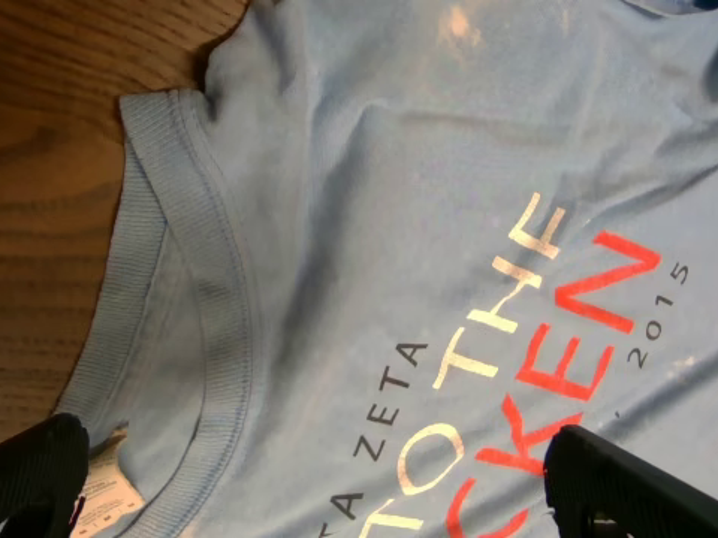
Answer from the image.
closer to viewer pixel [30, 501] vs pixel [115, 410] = Pixel [30, 501]
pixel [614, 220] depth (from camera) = 23.4 cm
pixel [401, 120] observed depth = 17.8 cm
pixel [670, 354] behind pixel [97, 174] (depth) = 13.3 cm
